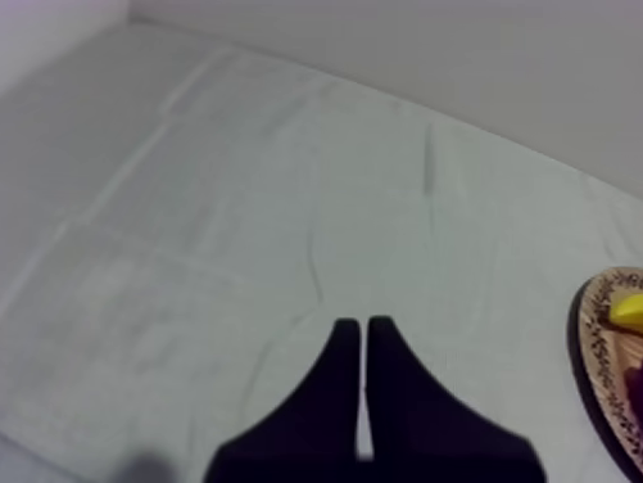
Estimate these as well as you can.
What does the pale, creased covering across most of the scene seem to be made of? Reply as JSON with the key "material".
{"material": "fabric"}

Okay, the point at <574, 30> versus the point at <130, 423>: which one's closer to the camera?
point at <130, 423>

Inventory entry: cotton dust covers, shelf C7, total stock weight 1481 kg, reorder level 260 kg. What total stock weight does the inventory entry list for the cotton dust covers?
The listed total stock weight is 1481 kg.

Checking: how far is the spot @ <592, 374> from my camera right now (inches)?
13.6

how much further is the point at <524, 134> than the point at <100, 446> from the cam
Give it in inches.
15.2

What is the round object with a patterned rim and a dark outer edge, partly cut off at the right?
A decorated plate

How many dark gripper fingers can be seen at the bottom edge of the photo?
There are two dark gripper fingers.

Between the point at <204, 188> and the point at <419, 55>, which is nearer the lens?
point at <204, 188>

